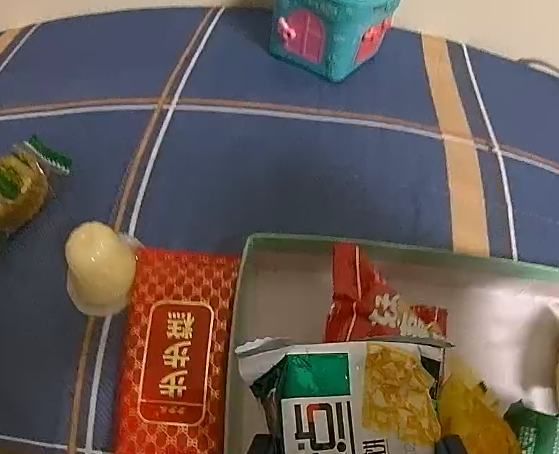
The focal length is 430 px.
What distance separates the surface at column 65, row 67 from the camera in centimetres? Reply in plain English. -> 32.3 cm from the camera.
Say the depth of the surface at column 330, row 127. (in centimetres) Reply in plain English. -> 29.1 cm from the camera.
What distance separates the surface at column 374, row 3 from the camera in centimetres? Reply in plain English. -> The depth is 26.4 cm.
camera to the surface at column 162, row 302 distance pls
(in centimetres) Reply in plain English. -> 20.7 cm from the camera.
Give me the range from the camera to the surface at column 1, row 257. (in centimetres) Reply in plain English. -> Estimated at 22.6 cm.
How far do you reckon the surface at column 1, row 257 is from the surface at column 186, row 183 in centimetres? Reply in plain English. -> Just about 12.5 cm.
